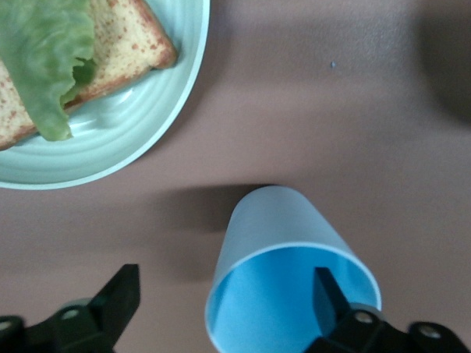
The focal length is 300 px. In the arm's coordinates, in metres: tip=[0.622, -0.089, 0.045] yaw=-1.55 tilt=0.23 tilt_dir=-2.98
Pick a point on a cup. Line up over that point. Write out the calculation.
Cup: pixel (260, 312)
Where the gripper would land: (226, 283)
Gap right in the picture: about 0.018 m
Gap up in the picture: about -0.019 m
Picture right, in the arm's axes = (cos(yaw), sin(yaw)) = (cos(-1.55), sin(-1.55)) = (0.021, -1.000)
Picture up, in the arm's axes = (-sin(yaw), cos(yaw)) = (1.000, 0.021)
Move = gap right * picture right + gap up * picture up = 0.018 * (0.021, -1.000) + (-0.019) * (1.000, 0.021) = (-0.019, -0.018) m
Target = tip + move = (0.622, -0.089) + (-0.019, -0.018) = (0.603, -0.107) m
Distance to move = sqrt((-0.019)^2 + (-0.018)^2) = 0.026 m
Lined up already (within 0.02 m)? 0.026 >= 0.02, so no
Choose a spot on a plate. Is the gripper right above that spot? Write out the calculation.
Plate: pixel (119, 126)
Where the gripper would land: (226, 283)
Gap right in the picture: about -0.060 m
Gap up in the picture: about 0.080 m
Picture right, in the arm's axes = (cos(yaw), sin(yaw)) = (cos(-1.55), sin(-1.55)) = (0.021, -1.000)
Picture up, in the arm's axes = (-sin(yaw), cos(yaw)) = (1.000, 0.021)
Move = gap right * picture right + gap up * picture up = -0.060 * (0.021, -1.000) + 0.080 * (1.000, 0.021) = (0.079, 0.062) m
Target = tip + move = (0.622, -0.089) + (0.079, 0.062) = (0.701, -0.027) m
Distance to move = sqrt(0.079^2 + 0.062^2) = 0.100 m
Lined up (within 0.02 m)? 0.100 >= 0.02, so no
